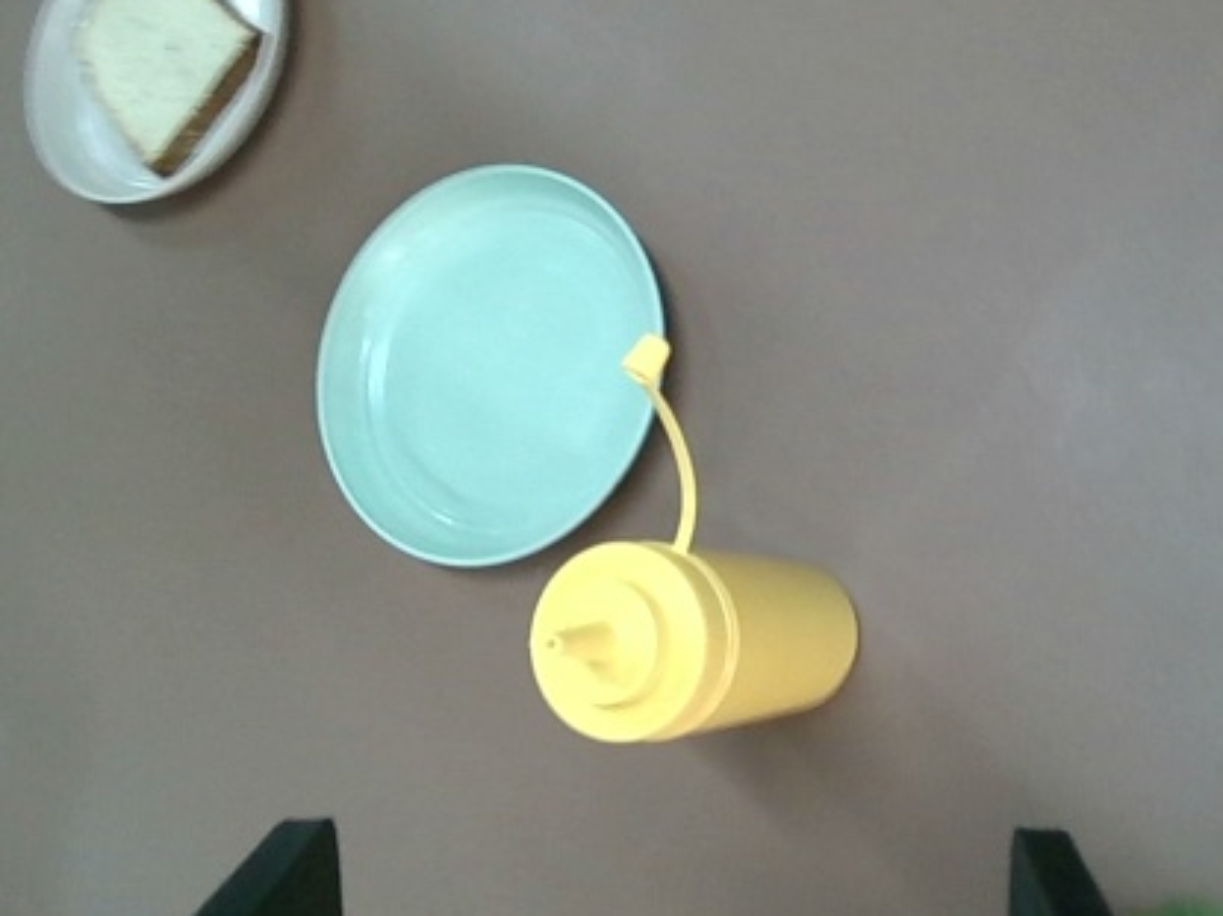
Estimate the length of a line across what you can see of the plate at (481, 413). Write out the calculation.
Real size ≈ 19.7 cm
Opposite edges: (490, 169), (490, 564)
Size in pixels = 564 − 169 = 395 px
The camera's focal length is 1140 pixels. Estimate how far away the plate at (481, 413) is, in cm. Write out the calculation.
Depth = focal length × real size / size in pixels = 1140 × 19.7 / 395 = 56.9 cm
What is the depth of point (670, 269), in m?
0.552
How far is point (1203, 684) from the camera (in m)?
0.438
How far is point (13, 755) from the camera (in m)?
0.661
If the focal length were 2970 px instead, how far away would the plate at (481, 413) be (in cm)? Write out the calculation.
Depth = focal length × real size / size in pixels = 2970 × 19.7 / 395 = 148.1 cm
